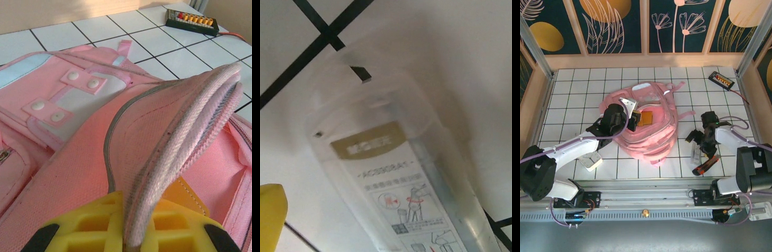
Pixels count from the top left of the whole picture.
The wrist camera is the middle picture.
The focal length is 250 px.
### Are my fingertips within 3 centimeters of the wrapped pack @ (387,171)? Yes or no?
yes

